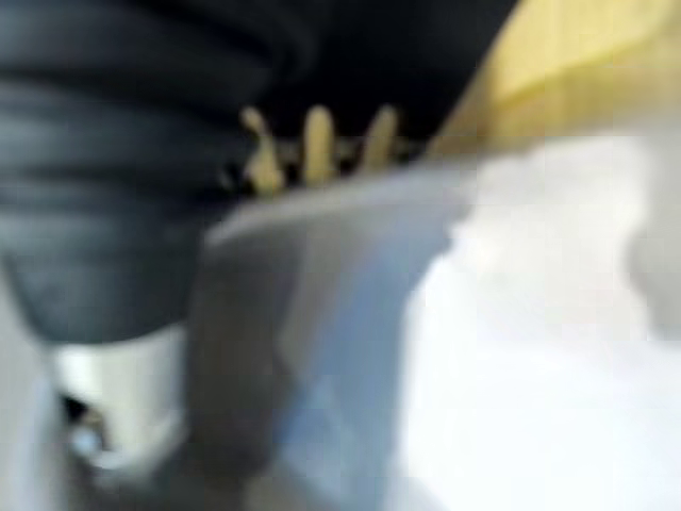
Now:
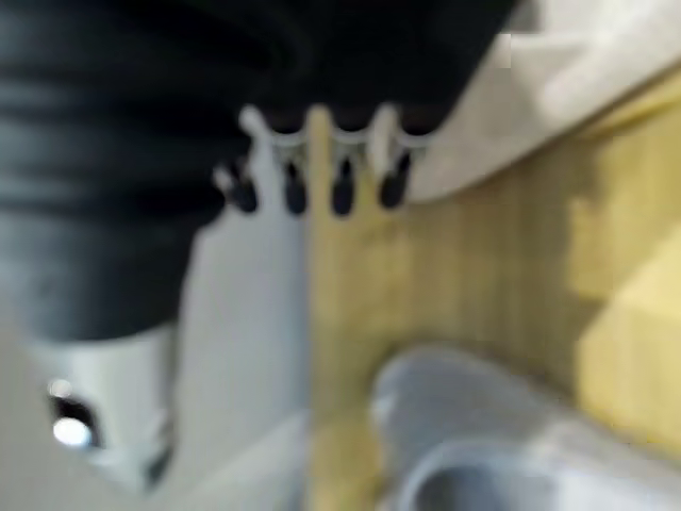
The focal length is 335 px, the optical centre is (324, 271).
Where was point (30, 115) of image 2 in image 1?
on the gripper
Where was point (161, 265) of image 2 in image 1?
on the gripper
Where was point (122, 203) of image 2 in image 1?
on the gripper
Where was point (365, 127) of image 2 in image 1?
on the gripper
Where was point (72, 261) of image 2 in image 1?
on the gripper
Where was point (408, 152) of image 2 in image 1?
on the gripper
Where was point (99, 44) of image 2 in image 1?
on the gripper
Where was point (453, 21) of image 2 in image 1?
on the gripper
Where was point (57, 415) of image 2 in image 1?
on the gripper
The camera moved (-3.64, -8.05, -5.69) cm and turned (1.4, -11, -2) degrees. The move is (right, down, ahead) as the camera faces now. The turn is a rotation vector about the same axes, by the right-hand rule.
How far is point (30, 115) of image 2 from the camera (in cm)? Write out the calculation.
Match in image 1: it moves with the camera, so can't triangulate
Depth by eye ≈ 5.2 cm
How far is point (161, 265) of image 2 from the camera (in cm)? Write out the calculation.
Match in image 1: it moves with the camera, so can't triangulate
Depth by eye ≈ 7.7 cm
